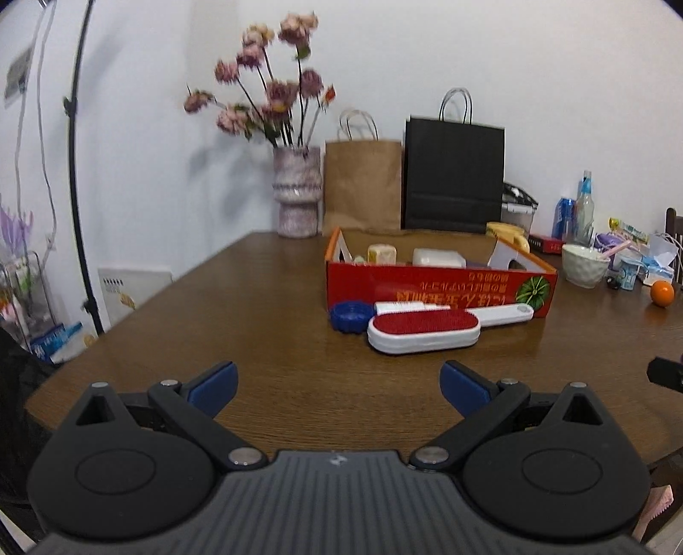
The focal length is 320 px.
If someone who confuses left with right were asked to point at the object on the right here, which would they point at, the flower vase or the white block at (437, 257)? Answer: the flower vase
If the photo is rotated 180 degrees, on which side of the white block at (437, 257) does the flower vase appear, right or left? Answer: right
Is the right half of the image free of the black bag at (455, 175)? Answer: no
